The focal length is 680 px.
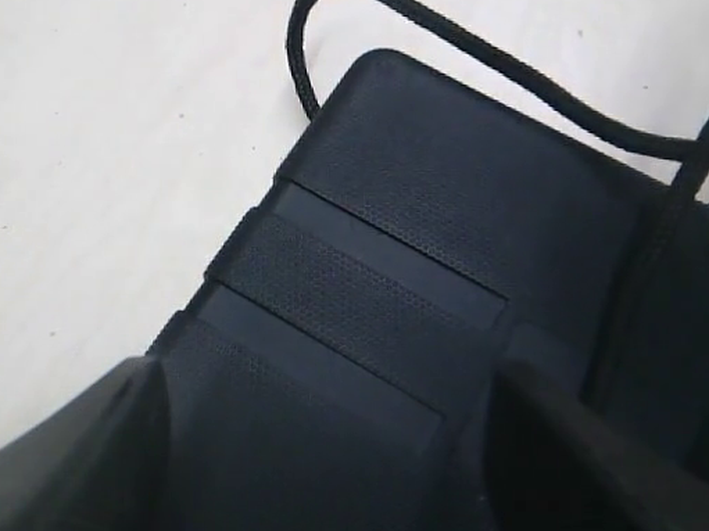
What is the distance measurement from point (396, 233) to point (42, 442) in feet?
0.42

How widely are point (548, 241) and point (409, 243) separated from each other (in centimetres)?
4.0

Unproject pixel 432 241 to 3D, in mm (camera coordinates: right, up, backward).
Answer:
(22, 7, -197)

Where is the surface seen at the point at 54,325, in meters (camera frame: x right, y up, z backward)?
(-0.111, -0.022, -0.251)

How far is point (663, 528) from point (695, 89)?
0.27 metres

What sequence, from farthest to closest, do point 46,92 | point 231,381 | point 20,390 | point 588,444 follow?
point 46,92 → point 20,390 → point 231,381 → point 588,444

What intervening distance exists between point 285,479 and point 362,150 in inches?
3.81

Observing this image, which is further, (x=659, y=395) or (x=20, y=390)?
(x=20, y=390)

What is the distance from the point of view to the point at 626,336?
190 millimetres

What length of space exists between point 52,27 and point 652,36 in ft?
0.86

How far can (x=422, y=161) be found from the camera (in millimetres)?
205

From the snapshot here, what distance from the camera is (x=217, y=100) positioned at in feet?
0.94

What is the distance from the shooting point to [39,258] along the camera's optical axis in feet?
0.85

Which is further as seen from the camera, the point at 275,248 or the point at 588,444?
the point at 275,248

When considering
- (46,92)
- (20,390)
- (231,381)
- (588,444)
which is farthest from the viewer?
(46,92)

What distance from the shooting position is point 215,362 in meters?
0.18

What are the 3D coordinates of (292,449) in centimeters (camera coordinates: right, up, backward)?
(-1.6, -4.8, -17.8)

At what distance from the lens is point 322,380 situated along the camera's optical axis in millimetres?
183

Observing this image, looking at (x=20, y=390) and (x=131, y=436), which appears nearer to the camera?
(x=131, y=436)

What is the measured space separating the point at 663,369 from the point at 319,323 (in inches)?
3.66

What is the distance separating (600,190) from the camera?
0.20 meters

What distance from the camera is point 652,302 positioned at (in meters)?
0.19

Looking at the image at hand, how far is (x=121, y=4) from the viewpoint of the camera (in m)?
0.30
